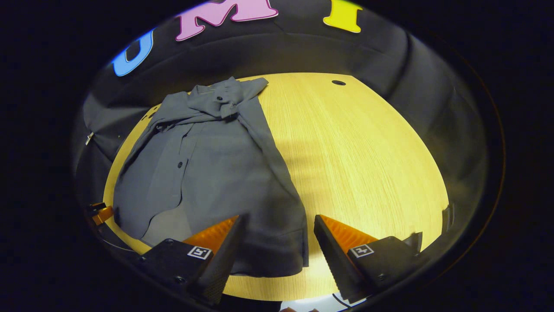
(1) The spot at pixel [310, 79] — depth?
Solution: It's roughly 447 millimetres from the lens.
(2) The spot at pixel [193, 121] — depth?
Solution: It's roughly 318 millimetres from the lens.
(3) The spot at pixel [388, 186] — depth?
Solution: It's roughly 175 millimetres from the lens.
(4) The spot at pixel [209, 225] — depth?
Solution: It's roughly 161 millimetres from the lens.
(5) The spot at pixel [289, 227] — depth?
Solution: It's roughly 157 millimetres from the lens.
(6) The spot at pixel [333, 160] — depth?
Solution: It's roughly 218 millimetres from the lens.
